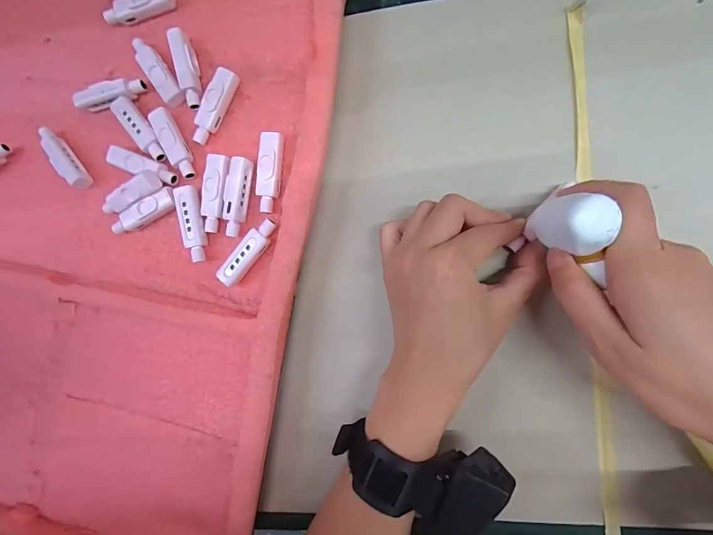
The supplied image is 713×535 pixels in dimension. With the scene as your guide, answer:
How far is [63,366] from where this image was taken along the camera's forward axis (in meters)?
0.300

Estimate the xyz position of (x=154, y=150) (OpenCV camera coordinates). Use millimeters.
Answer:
(-153, -89, 280)

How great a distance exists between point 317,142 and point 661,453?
0.306 metres

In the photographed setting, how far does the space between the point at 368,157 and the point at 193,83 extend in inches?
5.53

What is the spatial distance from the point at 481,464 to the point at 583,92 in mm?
250

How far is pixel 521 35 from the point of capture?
0.856 ft

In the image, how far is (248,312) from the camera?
27.7cm

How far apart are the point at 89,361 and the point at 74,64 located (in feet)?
0.799

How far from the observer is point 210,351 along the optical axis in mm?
279

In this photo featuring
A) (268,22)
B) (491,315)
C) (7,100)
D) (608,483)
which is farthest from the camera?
(7,100)

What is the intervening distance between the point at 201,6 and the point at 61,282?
0.243 m

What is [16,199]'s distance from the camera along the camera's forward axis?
0.314 m

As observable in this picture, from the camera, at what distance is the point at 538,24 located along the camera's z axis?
0.257 meters

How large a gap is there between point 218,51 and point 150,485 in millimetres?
339

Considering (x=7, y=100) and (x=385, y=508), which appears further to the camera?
(x=7, y=100)

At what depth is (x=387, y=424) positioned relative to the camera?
0.223 m

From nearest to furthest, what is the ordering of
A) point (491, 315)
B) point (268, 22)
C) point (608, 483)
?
point (491, 315) → point (608, 483) → point (268, 22)

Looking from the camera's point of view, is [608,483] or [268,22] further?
[268,22]

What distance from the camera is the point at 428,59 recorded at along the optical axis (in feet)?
0.901

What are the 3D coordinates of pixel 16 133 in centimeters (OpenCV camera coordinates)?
(-28.5, -11.2, 31.0)

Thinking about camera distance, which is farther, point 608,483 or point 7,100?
point 7,100

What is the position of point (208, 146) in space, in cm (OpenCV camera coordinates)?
(-11.4, -9.3, 28.3)

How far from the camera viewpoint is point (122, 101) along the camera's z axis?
285mm
